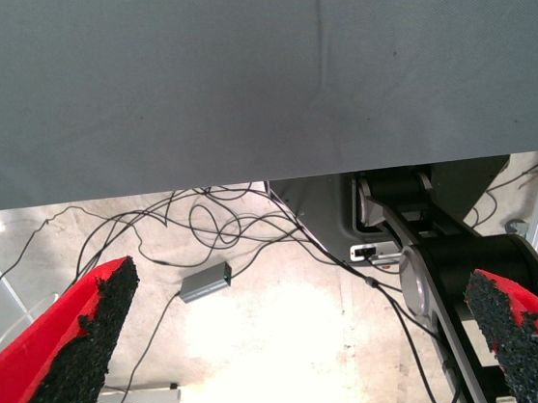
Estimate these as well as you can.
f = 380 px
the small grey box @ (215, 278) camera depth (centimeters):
143.9
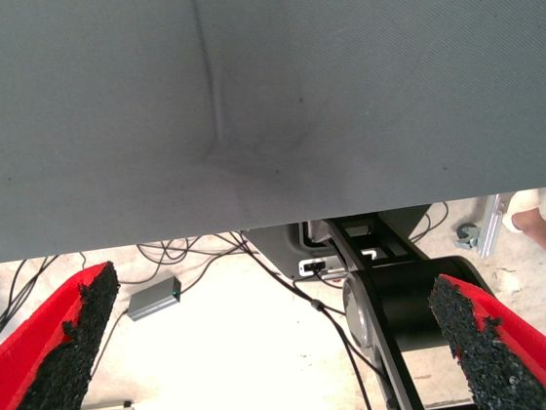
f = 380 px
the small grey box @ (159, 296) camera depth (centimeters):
141.5
